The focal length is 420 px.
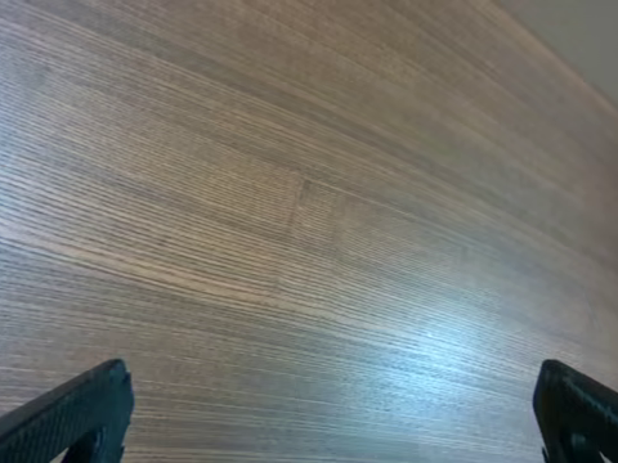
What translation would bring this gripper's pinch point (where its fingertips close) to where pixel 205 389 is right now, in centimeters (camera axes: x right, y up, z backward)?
(-6.7, -6.0, -15.8)

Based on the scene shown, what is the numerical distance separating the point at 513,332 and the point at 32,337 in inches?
14.53

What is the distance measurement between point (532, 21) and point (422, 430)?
17.42 inches

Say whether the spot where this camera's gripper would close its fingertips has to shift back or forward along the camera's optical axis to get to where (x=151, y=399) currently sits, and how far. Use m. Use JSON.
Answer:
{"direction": "forward", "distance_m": 0.144}

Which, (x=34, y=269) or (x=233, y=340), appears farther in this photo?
(x=233, y=340)

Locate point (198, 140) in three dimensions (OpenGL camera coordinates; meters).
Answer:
(-0.070, 0.058, -0.273)

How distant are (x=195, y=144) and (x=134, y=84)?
0.162ft

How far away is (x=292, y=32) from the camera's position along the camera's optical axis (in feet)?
1.041

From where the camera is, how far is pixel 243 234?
277mm

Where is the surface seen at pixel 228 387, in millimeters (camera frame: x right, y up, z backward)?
(-49, -96, -259)

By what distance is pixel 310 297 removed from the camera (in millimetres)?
292

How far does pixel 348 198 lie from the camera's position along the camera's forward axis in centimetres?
31.7

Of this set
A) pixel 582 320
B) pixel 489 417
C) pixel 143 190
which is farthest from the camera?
pixel 582 320

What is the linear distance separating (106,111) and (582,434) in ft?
0.880

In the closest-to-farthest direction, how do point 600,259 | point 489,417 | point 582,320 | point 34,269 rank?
point 34,269, point 489,417, point 582,320, point 600,259

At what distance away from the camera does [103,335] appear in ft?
0.766

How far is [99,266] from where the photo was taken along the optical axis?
0.238 metres

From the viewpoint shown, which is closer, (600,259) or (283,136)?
(283,136)

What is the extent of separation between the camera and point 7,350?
8.45 inches

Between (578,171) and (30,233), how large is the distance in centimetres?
52.5

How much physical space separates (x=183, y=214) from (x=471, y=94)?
30.0 centimetres

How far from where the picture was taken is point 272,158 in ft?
0.965

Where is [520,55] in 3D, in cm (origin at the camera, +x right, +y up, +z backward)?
(23.5, 19.5, -44.7)

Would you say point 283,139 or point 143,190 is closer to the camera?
point 143,190

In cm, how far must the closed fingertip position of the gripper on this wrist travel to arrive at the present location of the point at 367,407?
22.7

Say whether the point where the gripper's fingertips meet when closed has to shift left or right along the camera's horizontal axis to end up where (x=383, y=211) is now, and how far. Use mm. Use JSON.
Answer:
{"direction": "right", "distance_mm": 54}

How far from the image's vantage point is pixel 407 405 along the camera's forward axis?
1.031ft
